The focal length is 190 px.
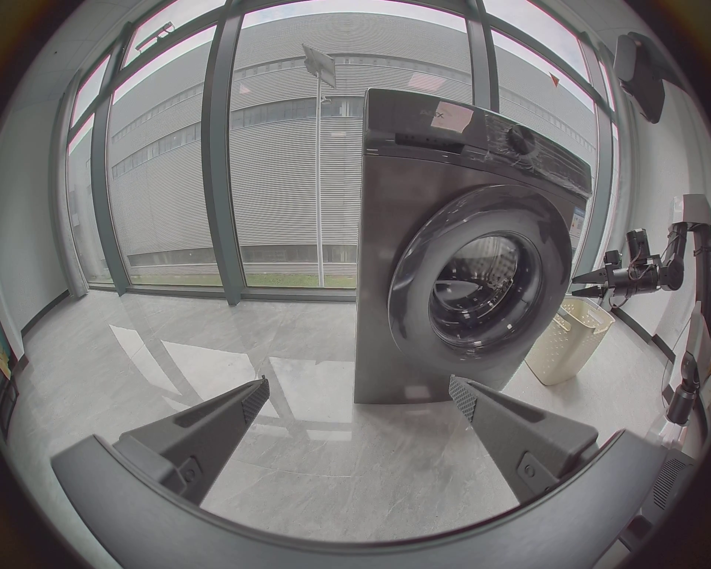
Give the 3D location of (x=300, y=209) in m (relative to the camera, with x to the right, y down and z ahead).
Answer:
(-0.306, -0.421, 1.025)

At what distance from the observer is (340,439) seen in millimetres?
489

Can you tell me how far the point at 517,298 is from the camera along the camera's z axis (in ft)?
1.391

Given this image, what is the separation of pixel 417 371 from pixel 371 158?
1.734 feet

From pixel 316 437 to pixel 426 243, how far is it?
24.48 inches

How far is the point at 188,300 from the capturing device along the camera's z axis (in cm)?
114.2

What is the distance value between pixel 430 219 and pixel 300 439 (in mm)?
683

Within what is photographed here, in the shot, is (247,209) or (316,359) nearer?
(316,359)

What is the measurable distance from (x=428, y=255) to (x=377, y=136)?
0.217 metres

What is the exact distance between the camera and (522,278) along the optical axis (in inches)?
15.87

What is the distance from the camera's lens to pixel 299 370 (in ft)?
2.377

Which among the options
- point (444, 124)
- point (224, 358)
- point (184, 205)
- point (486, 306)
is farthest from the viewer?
point (184, 205)

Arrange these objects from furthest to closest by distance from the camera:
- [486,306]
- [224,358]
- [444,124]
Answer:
1. [224,358]
2. [486,306]
3. [444,124]

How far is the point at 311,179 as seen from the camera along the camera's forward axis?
953 mm

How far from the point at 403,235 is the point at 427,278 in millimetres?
92

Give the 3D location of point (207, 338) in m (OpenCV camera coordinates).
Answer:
(-0.771, 0.288, 0.836)

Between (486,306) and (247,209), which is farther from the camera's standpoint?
(247,209)

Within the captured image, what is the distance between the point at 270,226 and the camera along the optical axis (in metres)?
1.063

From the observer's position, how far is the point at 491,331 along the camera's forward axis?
450 millimetres

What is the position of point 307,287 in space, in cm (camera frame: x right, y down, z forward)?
(-31.5, 2.5, 124.9)

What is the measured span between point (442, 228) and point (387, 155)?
15.4cm

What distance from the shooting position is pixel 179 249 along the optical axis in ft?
3.578
